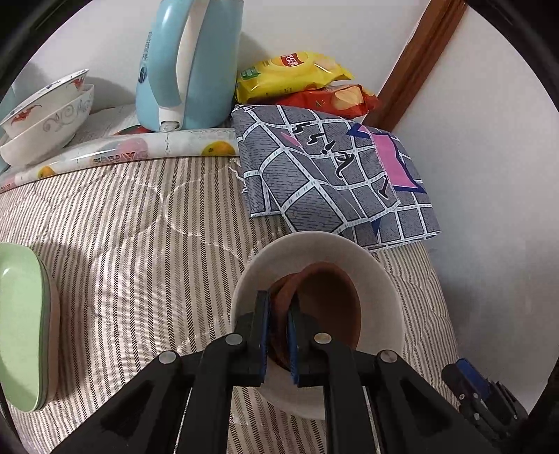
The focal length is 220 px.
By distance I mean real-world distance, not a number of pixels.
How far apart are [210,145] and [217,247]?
121mm

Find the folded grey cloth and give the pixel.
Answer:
(335, 181)

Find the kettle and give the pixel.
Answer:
(189, 66)

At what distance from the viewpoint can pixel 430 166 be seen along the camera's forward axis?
347 millimetres

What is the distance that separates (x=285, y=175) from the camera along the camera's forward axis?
0.170 m

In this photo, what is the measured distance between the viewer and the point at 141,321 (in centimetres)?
13.3

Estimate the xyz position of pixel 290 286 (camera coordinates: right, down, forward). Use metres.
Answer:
(0.007, 0.023, 0.112)

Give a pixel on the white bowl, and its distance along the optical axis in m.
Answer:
[384,276], 0.146 m

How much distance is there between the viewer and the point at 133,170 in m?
0.197

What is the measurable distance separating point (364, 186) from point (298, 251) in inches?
5.77

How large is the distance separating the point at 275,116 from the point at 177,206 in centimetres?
14.0

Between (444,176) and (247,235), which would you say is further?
(444,176)

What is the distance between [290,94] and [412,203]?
0.237 m

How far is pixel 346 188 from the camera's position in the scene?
21.6 centimetres

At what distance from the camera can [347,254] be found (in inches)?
6.02

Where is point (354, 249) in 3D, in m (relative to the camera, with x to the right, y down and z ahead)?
(0.058, 0.005, 0.151)

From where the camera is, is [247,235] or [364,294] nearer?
[364,294]

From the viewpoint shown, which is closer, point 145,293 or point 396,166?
point 145,293

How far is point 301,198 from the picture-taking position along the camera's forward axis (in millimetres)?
164

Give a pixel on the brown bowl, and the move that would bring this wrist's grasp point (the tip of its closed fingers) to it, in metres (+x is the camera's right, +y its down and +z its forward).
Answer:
(330, 304), offset (0.037, 0.006, 0.007)

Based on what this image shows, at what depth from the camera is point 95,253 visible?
14.4cm
